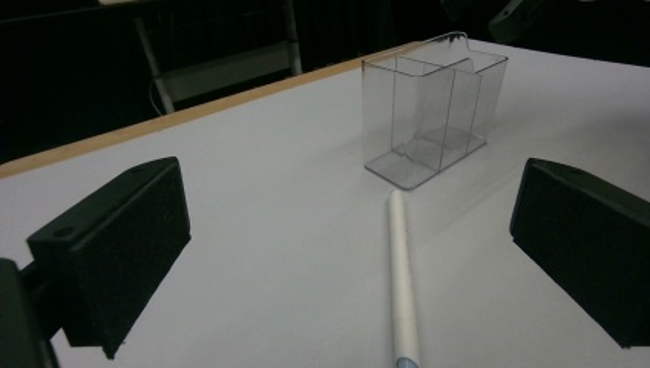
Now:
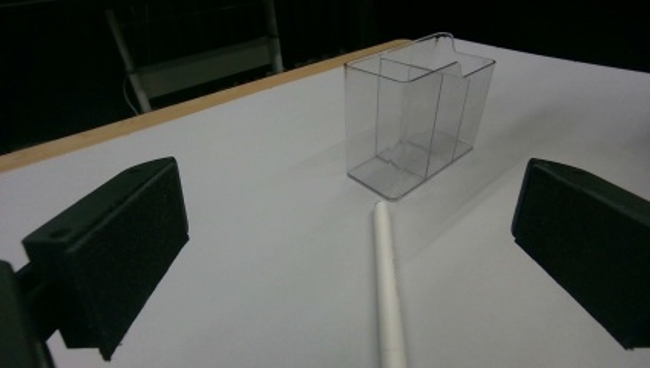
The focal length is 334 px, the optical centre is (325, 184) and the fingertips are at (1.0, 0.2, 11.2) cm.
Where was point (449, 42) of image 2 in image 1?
[463, 41]
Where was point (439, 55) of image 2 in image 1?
[453, 53]
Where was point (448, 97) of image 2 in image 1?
[460, 93]
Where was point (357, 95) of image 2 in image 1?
[374, 91]
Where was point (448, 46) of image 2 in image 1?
[462, 45]
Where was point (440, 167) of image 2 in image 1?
[454, 160]
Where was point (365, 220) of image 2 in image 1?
[380, 209]
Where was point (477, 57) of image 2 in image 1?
[490, 54]
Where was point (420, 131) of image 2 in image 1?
[435, 127]
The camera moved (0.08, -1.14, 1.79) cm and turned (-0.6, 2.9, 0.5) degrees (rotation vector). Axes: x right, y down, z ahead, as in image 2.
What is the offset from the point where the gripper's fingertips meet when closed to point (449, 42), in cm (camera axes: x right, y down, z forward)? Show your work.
In image 1: (463, 41)
Lens distortion: small
With the camera's turn undone = (463, 41) rotated by (0.6, -2.9, -0.5) degrees = (443, 39)
Shift in x = 443 - 449 = -6 px, too small to triangulate
Depth: about 31.2 cm
Right of the camera: about 11.8 cm
Down from the camera: about -13.4 cm
From the fingertips = (right, down, depth) - fingertips = (11.8, -13.4, 31.2) - (1.0, 0.2, 11.2) = (10.8, -13.6, 20.0) cm
Would closing now pinch that exact spot? no
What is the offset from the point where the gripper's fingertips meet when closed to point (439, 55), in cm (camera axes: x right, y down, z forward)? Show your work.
In image 1: (453, 53)
Lens distortion: small
With the camera's turn undone = (453, 53) rotated by (0.6, -2.9, -0.5) degrees = (433, 50)
Shift in x = 433 - 439 = -6 px, too small to triangulate
Depth: about 31.8 cm
Right of the camera = (x - centre x) * depth / focal length = (439 - 325) * 31.8 / 334 = 10.9 cm
Down from the camera = (y - centre y) * depth / focal length = (55 - 184) * 31.8 / 334 = -12.3 cm
From the fingertips = (right, down, depth) - fingertips = (10.9, -12.3, 31.8) - (1.0, 0.2, 11.2) = (9.9, -12.5, 20.6) cm
Would closing now pinch that exact spot? no
